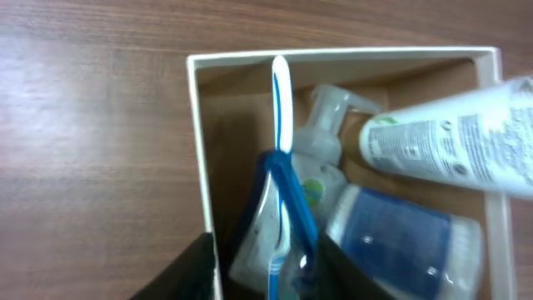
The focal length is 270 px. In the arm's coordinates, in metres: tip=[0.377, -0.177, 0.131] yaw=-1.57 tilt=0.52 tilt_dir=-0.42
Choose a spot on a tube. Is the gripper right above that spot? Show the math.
Tube: at (450, 142)
Spot straight below the gripper: (229, 192)
Offset right in the image: about 0.108 m
Offset up in the image: about 0.040 m
Image right, in the arm's axes = (cos(yaw), sin(yaw)) = (cos(-1.57), sin(-1.57)) = (0.001, -1.000)
Image up, in the arm's axes = (-sin(yaw), cos(yaw)) = (1.000, 0.001)
Move = offset right * image right + offset up * image up = 0.108 * (0.001, -1.000) + 0.040 * (1.000, 0.001) = (0.040, -0.108) m
Goal = tip + move = (0.377, -0.177) + (0.040, -0.108) = (0.417, -0.285) m
Length of the move = sqrt(0.040^2 + (-0.108)^2) = 0.115 m
Lined up (within 0.02 m)? 0.115 >= 0.02, so no
